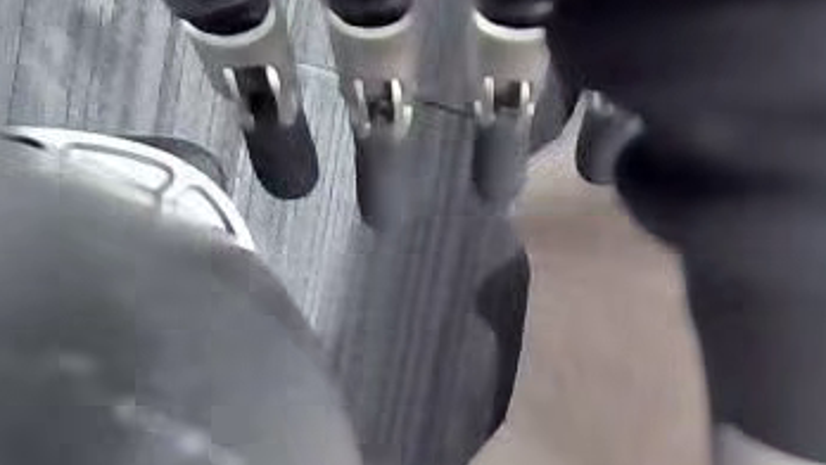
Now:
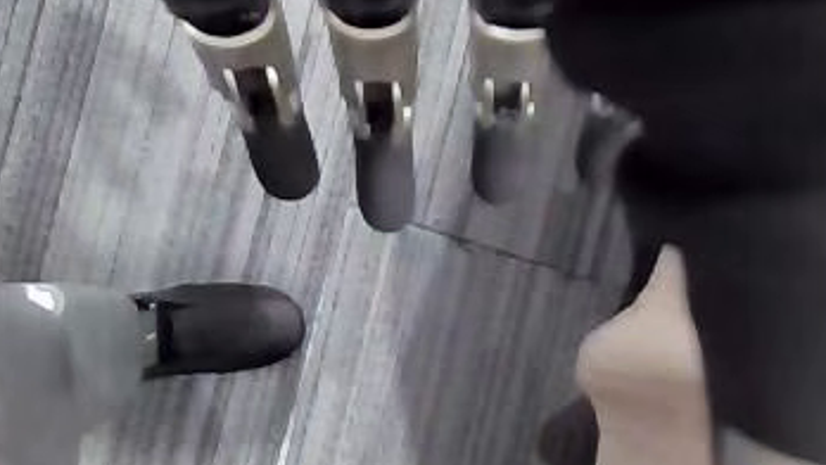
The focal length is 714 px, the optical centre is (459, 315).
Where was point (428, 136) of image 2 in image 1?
out of view
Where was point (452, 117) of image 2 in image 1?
out of view
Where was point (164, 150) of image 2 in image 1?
out of view
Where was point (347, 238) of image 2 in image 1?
hidden
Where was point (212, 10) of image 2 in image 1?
on the gripper
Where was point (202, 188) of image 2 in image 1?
[103, 33]
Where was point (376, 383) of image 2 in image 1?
[308, 243]
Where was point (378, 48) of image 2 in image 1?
on the gripper
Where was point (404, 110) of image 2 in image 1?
on the gripper
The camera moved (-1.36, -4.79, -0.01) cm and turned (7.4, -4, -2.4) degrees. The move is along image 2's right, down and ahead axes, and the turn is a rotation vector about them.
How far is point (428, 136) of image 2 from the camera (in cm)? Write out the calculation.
In image 1: out of view, so can't triangulate
Depth by eye ≈ 65.8 cm
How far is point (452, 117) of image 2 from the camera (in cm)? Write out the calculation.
In image 1: out of view, so can't triangulate
Depth by eye ≈ 66.5 cm
